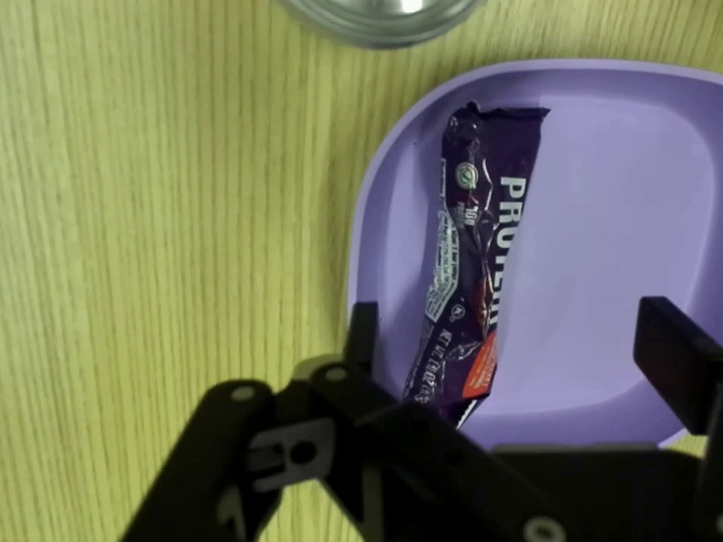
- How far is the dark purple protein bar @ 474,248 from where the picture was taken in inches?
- Around 8.4 inches
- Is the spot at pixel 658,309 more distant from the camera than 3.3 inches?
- Yes
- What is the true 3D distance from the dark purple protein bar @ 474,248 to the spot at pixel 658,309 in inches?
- Around 3.1 inches
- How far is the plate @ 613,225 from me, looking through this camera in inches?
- Around 9.5 inches
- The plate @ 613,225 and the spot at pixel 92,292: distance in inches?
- Around 8.8 inches
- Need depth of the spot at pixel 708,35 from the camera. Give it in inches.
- Around 8.3 inches
